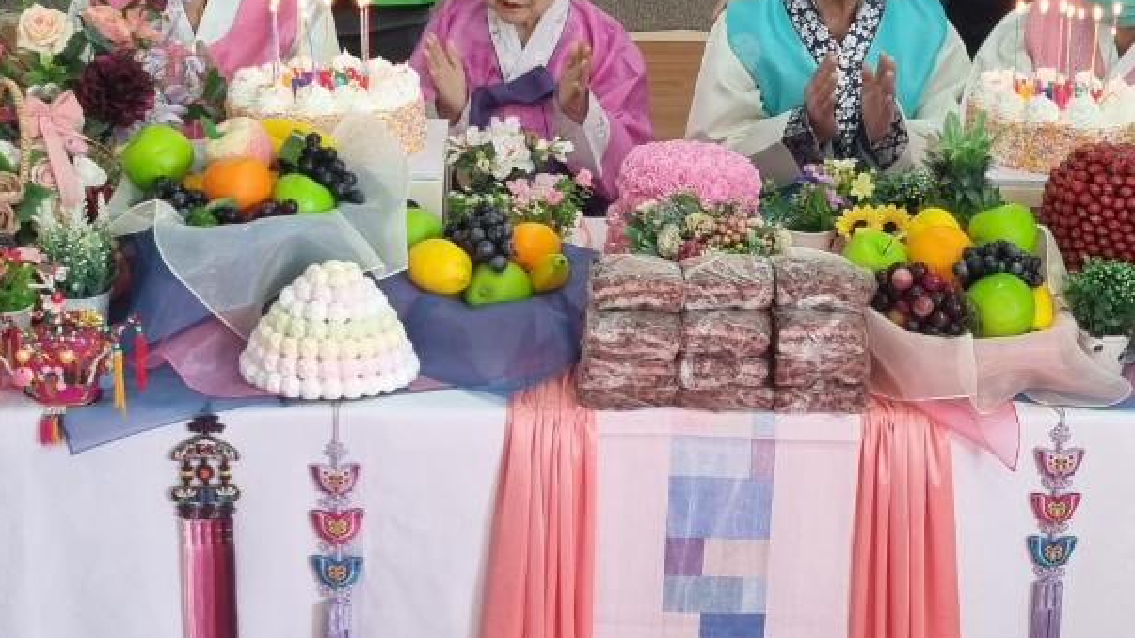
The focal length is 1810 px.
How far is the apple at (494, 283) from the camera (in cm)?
208.0
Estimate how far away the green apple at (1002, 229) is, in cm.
214.7
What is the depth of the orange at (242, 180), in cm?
215.0
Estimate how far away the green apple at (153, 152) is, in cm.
215.5
